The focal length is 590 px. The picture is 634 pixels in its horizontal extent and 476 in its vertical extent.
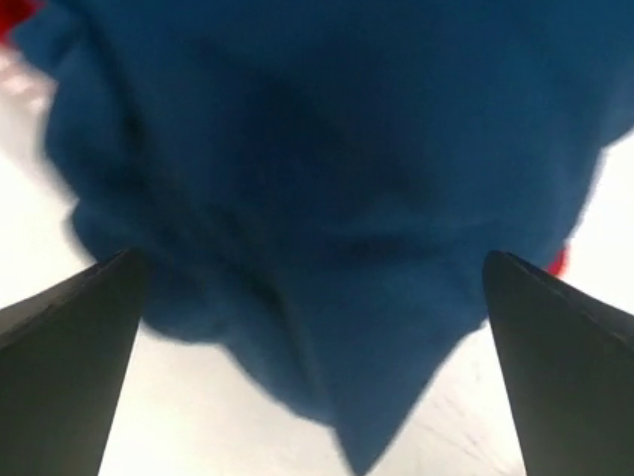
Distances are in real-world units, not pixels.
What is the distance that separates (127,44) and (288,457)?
25.9cm

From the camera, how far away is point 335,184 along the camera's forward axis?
0.15m

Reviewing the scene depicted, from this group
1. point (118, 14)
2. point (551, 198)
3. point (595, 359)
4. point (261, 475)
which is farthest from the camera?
point (261, 475)

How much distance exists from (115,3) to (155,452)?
0.884 feet

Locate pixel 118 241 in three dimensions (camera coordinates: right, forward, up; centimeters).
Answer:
(-5.3, 15.8, -0.1)

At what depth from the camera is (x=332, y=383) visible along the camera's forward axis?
0.17 meters

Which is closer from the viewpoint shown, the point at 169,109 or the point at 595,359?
the point at 595,359

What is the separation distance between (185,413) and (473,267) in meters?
0.20

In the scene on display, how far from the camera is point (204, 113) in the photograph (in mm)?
139

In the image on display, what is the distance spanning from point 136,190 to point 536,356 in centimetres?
10.0

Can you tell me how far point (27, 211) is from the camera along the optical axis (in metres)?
0.30

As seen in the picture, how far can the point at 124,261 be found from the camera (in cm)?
13.6

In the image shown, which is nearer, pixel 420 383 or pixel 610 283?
pixel 420 383

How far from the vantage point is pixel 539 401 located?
0.12 m

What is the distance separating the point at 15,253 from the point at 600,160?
280 mm

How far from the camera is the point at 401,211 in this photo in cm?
15.7

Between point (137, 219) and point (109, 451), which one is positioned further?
point (109, 451)

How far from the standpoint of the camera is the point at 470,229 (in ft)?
0.57

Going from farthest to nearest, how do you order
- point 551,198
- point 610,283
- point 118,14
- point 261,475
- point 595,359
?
1. point 261,475
2. point 610,283
3. point 551,198
4. point 118,14
5. point 595,359

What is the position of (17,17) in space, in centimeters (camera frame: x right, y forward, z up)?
(-9.2, 17.4, 6.7)

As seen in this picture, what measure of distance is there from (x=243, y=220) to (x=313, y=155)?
24mm

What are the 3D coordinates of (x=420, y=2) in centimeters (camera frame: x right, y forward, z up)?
(2.4, 13.2, 5.4)

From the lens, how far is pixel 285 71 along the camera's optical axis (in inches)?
5.40
